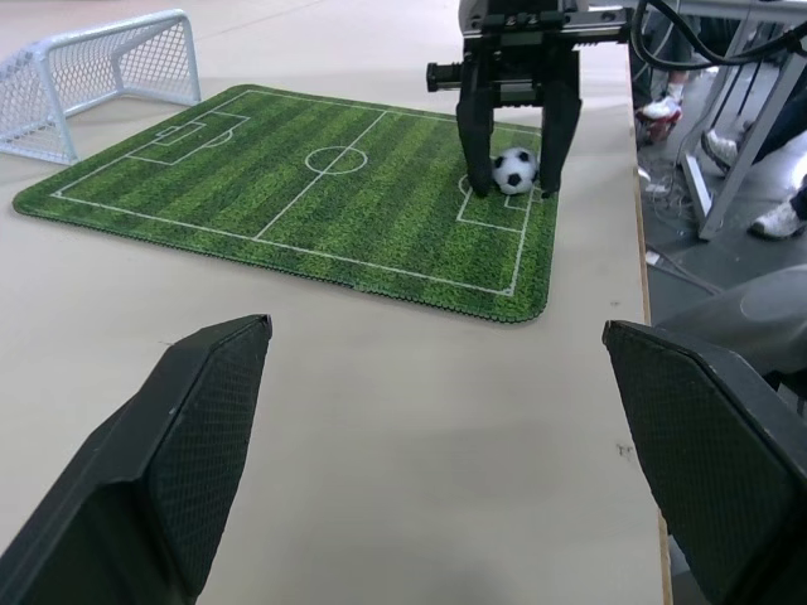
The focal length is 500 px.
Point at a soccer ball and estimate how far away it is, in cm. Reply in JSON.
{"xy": [517, 164], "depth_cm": 24.3}
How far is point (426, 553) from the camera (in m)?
0.112
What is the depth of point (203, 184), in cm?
24.0
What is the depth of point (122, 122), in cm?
30.0
